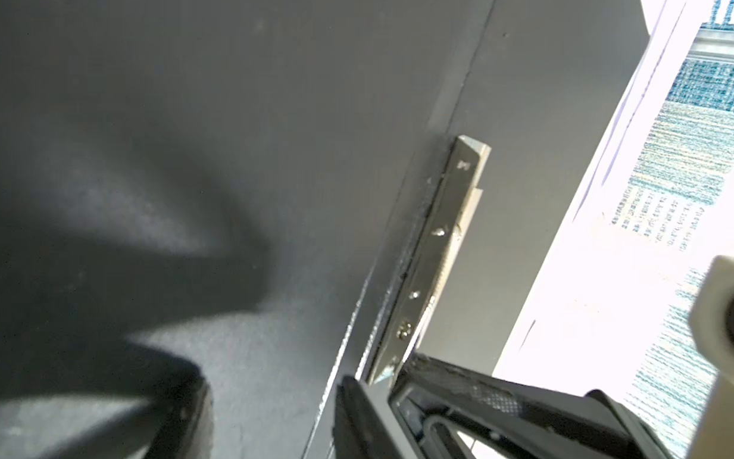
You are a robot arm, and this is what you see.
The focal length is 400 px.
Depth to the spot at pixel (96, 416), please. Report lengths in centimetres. 7.4 cm or so.
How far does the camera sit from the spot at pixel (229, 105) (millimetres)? The depth is 68 mm.
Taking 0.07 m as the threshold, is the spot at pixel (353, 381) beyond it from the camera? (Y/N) Y
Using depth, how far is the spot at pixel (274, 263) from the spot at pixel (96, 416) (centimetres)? My estimate is 4.7 cm.
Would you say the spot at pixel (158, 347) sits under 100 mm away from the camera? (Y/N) Y
